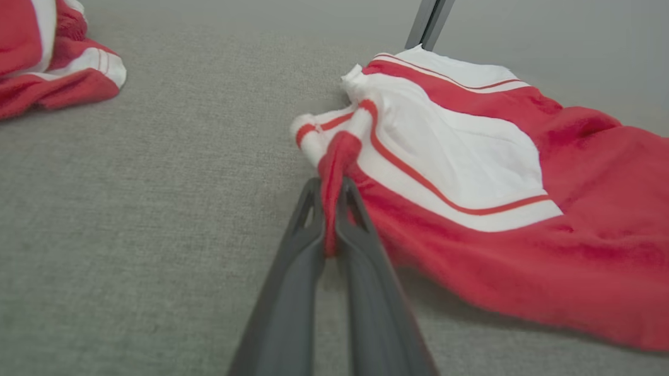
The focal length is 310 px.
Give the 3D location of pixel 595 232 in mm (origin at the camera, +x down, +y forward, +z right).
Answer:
(26, 174, 150)

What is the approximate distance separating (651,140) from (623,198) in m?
0.09

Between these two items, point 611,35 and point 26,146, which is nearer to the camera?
point 26,146

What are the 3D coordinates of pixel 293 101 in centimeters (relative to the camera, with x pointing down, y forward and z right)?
(-6.4, 22.5, -3.0)

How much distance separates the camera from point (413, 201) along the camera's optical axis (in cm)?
14.7

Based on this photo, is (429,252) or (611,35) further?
(611,35)

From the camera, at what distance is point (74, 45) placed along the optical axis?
8.00 inches

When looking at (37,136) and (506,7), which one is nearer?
(37,136)

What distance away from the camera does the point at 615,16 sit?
60.0 centimetres

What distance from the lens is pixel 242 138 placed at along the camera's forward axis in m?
0.19

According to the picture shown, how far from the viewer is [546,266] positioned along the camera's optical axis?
0.15 m

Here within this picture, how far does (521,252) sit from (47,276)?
21.2 centimetres

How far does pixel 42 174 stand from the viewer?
5.87 inches

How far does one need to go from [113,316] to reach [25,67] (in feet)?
0.55

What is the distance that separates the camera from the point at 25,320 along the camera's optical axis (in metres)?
0.11

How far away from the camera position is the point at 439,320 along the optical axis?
142 mm

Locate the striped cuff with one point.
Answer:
(326, 128)

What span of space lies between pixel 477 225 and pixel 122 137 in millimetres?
199
